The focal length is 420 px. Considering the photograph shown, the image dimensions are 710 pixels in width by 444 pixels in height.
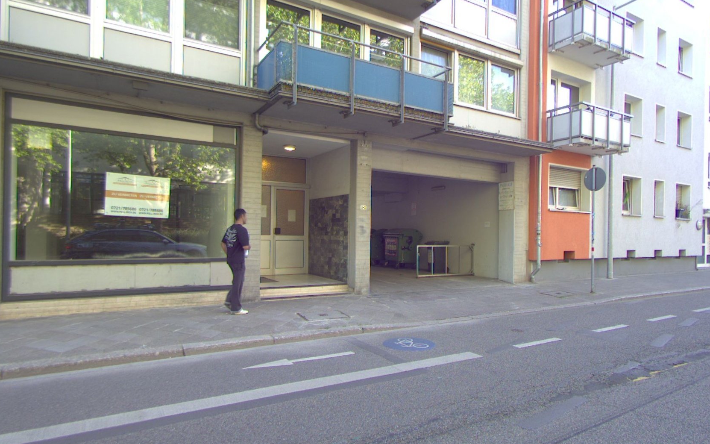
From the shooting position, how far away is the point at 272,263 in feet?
36.2

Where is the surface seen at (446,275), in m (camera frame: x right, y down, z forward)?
(2.69, 1.52, 12.36)

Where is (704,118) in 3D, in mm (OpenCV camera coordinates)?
(15050, -4266, 18187)

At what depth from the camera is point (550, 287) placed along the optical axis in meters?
10.9

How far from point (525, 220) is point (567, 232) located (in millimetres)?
1846

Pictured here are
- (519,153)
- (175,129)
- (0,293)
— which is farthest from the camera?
(519,153)

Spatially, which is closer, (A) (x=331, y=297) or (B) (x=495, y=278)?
(A) (x=331, y=297)

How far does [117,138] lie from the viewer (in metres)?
7.67

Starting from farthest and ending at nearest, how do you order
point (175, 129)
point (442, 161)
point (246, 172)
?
point (442, 161) → point (246, 172) → point (175, 129)

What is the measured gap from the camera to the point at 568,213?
43.2 ft

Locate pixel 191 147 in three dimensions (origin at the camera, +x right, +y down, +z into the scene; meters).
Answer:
(-3.27, -1.44, 8.43)

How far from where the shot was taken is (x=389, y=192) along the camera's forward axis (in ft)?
55.8

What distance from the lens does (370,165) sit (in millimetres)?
10332

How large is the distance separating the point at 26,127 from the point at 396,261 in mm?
11462

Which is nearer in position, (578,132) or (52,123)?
(52,123)

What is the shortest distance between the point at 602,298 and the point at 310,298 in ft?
23.1

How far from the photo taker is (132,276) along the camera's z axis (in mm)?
7298

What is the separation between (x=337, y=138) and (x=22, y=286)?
6282 millimetres

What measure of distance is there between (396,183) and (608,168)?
721 cm

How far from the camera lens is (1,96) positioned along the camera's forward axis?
6.37m

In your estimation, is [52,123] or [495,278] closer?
[52,123]

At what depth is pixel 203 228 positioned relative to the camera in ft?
35.8

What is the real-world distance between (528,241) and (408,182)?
18.2ft
